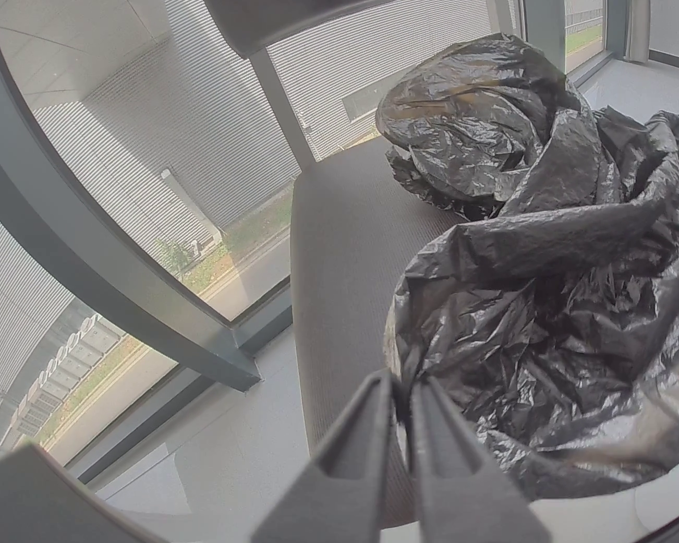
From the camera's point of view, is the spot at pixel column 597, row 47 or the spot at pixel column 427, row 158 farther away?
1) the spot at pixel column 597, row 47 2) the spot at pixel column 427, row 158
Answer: 1)
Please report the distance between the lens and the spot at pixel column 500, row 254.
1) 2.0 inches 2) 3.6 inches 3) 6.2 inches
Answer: 2)
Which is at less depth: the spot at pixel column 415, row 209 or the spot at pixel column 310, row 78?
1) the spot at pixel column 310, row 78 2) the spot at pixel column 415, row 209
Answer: 2)
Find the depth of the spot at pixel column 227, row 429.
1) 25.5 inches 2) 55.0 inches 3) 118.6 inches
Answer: 1)
